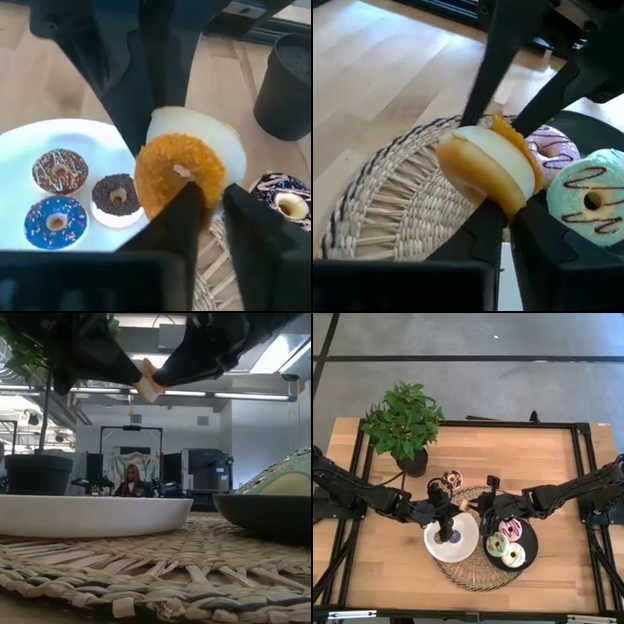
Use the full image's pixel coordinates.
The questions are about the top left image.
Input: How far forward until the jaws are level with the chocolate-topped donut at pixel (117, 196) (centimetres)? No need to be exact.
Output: about 12 centimetres
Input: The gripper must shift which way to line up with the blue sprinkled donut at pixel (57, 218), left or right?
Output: left
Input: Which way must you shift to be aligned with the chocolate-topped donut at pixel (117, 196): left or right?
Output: left
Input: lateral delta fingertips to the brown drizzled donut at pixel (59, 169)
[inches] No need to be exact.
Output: left by 5 inches
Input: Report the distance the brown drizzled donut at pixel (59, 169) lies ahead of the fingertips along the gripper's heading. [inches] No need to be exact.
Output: about 5 inches
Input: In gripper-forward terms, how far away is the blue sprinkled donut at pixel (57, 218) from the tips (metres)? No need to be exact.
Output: about 0.10 metres
